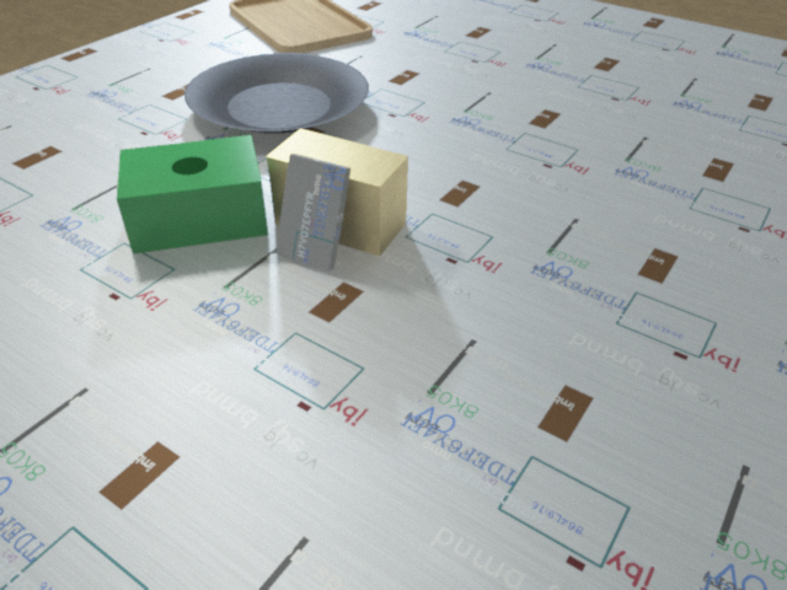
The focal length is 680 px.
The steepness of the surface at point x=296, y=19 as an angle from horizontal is 0 degrees.
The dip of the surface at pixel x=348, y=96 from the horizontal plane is 27 degrees.
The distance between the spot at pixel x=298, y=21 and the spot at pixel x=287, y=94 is 21.9cm.
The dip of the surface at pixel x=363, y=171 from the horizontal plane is 0 degrees.
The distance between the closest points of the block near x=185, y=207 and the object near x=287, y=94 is 5.9cm.
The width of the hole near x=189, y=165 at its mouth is 2.7cm.
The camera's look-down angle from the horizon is 41 degrees.
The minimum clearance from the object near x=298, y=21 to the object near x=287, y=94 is 5.0cm.
